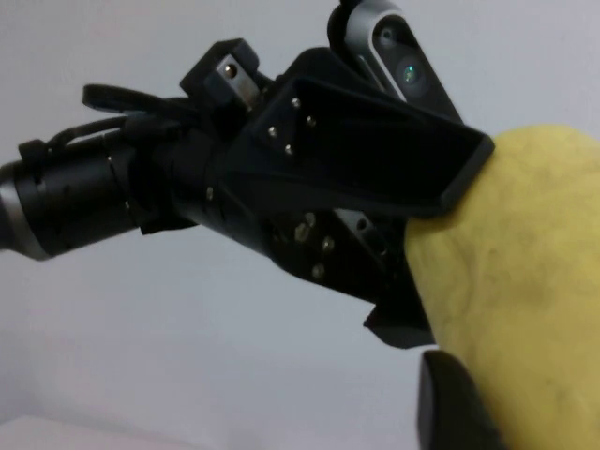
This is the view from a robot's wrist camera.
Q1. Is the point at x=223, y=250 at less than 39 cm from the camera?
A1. No

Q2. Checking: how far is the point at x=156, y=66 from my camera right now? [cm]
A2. 78.0 cm

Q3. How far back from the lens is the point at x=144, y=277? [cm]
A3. 92.0 cm

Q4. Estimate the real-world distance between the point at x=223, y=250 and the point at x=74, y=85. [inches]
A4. 12.6 in

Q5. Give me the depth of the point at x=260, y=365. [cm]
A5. 91.0 cm

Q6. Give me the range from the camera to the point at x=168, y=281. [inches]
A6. 35.9 in

